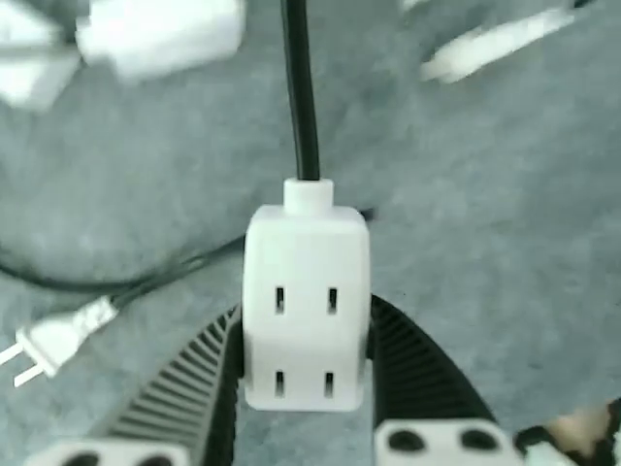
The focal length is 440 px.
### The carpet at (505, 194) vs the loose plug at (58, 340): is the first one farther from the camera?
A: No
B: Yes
A

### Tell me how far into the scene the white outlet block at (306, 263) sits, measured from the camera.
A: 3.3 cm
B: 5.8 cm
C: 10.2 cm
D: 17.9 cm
C

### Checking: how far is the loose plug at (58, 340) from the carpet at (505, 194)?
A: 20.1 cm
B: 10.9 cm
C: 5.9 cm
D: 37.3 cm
A

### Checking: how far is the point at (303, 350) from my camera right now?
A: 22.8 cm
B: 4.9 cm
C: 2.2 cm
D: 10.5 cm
D

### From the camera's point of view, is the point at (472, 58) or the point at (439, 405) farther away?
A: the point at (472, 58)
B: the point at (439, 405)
A

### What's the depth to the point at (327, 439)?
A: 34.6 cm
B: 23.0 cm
B

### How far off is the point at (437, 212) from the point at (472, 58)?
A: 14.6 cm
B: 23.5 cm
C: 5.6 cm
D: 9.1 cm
C

